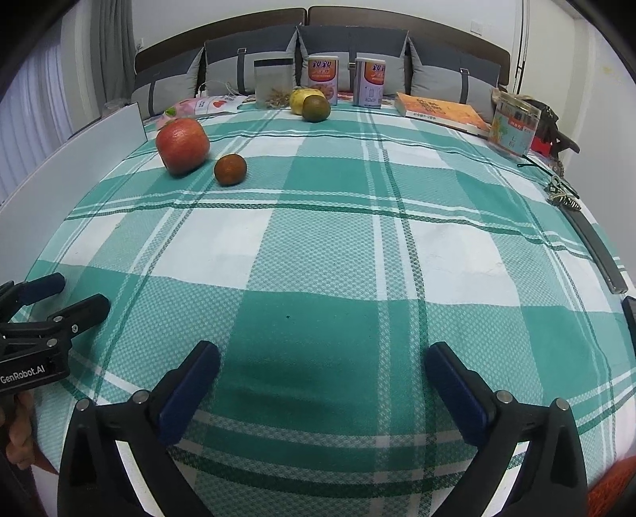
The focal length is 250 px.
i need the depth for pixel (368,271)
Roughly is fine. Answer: About 14 centimeters
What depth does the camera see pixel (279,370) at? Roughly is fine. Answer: About 10 centimeters
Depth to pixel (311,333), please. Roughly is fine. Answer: About 12 centimeters
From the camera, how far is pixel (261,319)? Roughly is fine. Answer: About 12 centimeters
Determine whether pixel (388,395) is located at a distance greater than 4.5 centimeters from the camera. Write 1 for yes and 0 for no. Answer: 1
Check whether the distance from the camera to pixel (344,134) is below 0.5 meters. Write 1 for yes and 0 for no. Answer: 1
